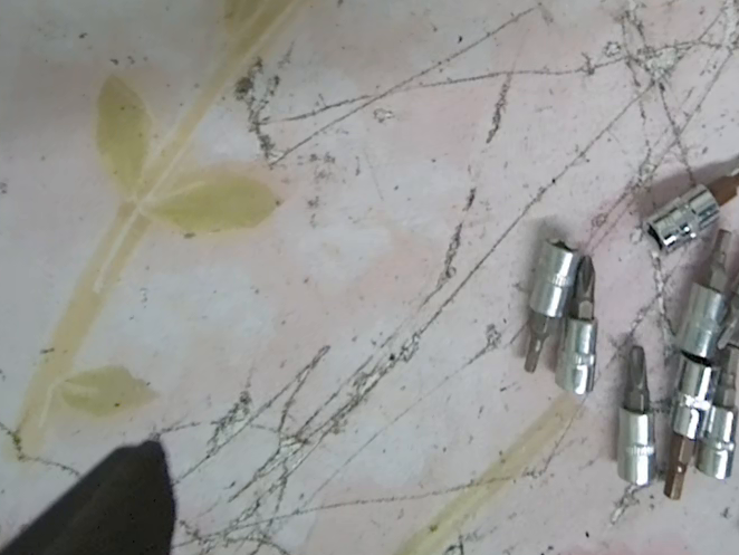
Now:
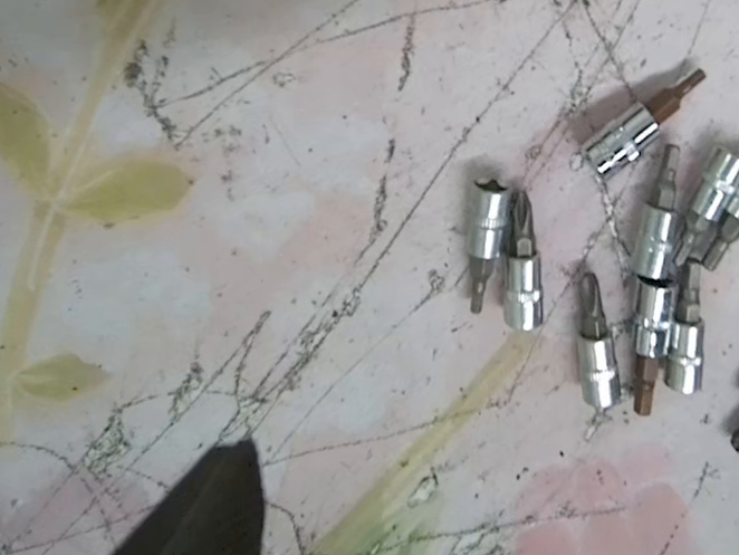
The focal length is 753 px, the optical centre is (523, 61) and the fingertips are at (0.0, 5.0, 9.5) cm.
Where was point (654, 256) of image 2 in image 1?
[702, 333]
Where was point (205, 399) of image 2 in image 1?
[248, 433]
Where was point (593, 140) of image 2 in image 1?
[658, 214]
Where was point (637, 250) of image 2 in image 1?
[685, 328]
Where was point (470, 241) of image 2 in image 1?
[536, 297]
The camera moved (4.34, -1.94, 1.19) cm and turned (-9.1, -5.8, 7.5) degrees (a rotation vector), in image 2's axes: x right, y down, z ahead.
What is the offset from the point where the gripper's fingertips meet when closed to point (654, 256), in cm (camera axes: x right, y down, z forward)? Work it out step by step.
Same point in image 1: (702, 333)
Lens distortion: small
Without the rotation = (702, 333) rotated by (9.1, 5.8, -7.5) degrees = (802, 181)
Disparity in x = 802 - 654 = 148 px
Pixels from centre = 802 - 523 = 279 px
Depth = (focal length × move right - pixels from centre × move ahead) / disparity = (753 × 4.34 - 279 × 1.19) / 148 = (3268.02 - 332.01) / 148 = 2936.01 / 148 = 19.8 cm
Right of the camera ≈ 3.5 cm
Down from the camera ≈ 4.8 cm
From the fingertips = (right, down, depth) - fingertips = (3.5, 4.8, 19.8) - (0.0, 5.0, 9.5) = (3.5, -0.2, 10.3) cm
Would the fingertips close on that exact spot? no
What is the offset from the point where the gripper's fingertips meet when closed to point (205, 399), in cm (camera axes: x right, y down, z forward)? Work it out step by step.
Same point in image 1: (248, 433)
Lens distortion: small
Without the rotation = (248, 433) rotated by (9.1, 5.8, -7.5) degrees = (384, 311)
Disparity in x = 384 - 205 = 179 px
Pixels from centre = 384 - 523 = -139 px
Depth = (focal length × move right - pixels from centre × move ahead) / disparity = (753 × 4.34 - (-139) × 1.19) / 179 = (3268.02 - (-165.41)) / 179 = 3433.43 / 179 = 19.2 cm
Right of the camera ≈ -8.1 cm
Down from the camera ≈ 8.1 cm
From the fingertips = (right, down, depth) - fingertips = (-8.1, 8.1, 19.2) - (0.0, 5.0, 9.5) = (-8.1, 3.1, 9.7) cm
Would the fingertips close on that exact spot? no
